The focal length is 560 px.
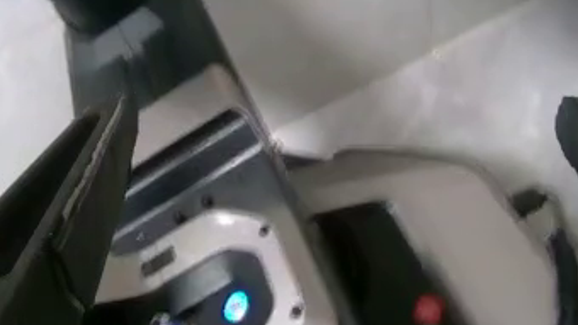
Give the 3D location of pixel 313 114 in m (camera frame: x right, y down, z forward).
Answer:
(0.046, -0.089, 1.014)

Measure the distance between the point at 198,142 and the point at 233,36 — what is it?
0.443m

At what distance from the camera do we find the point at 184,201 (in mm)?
435

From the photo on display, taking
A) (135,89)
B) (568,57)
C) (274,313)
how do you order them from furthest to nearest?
(568,57) → (135,89) → (274,313)

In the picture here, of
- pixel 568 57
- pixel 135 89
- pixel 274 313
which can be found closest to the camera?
pixel 274 313

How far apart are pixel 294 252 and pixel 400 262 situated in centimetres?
24.3

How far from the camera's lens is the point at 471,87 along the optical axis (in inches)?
34.88

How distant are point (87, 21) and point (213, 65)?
147 millimetres

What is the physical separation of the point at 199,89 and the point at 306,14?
426 millimetres

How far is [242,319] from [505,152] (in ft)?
1.869

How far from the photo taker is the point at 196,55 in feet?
1.643

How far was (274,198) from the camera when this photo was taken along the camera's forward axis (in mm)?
413

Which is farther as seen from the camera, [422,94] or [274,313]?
[422,94]

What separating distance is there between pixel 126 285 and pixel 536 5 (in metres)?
0.811

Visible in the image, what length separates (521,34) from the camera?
0.895 metres

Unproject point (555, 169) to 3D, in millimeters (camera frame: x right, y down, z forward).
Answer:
(378, 9, 776)

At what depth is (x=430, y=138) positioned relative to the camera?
0.875 m

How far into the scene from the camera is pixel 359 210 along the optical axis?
2.094ft

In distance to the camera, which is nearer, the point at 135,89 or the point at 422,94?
the point at 135,89

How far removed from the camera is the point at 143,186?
42.7cm

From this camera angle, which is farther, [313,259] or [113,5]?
[113,5]

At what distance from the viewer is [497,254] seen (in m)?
0.578

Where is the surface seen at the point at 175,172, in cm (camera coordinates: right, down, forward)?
(-8.6, 0.7, 42.9)
